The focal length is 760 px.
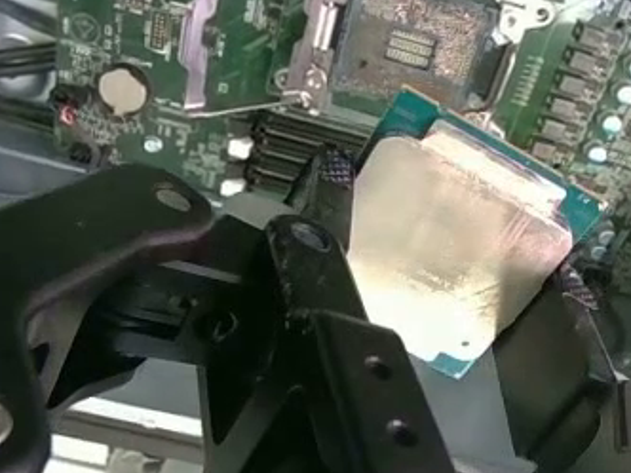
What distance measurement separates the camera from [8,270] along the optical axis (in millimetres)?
81

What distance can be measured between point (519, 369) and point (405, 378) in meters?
0.064

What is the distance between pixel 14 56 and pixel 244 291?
0.927 feet

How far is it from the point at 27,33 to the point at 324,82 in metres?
0.134

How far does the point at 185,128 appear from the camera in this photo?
0.346m

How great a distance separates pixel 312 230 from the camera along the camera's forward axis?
116mm

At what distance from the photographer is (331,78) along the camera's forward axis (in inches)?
12.68

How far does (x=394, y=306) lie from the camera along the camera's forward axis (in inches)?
5.93

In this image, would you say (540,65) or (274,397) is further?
(540,65)

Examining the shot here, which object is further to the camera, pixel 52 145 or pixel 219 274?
pixel 52 145

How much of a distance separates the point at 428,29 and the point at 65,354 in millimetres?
248

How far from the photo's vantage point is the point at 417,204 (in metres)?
0.138

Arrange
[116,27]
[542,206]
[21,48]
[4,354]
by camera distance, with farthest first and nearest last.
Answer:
[21,48]
[116,27]
[542,206]
[4,354]

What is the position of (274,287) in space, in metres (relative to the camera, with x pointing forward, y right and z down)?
(0.101, -0.005, 0.007)

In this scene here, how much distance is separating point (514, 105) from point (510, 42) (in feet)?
0.092

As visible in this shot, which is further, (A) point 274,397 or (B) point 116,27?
(B) point 116,27

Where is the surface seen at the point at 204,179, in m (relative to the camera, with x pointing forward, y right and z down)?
(0.359, -0.051, -0.026)

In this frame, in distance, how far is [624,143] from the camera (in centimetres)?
32.6

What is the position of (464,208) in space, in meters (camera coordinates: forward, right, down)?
(0.137, 0.027, -0.005)

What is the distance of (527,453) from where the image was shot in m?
0.126

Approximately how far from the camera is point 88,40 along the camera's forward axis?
1.083 feet

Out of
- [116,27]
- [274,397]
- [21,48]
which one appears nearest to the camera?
[274,397]

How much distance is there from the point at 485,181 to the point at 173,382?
0.149 meters
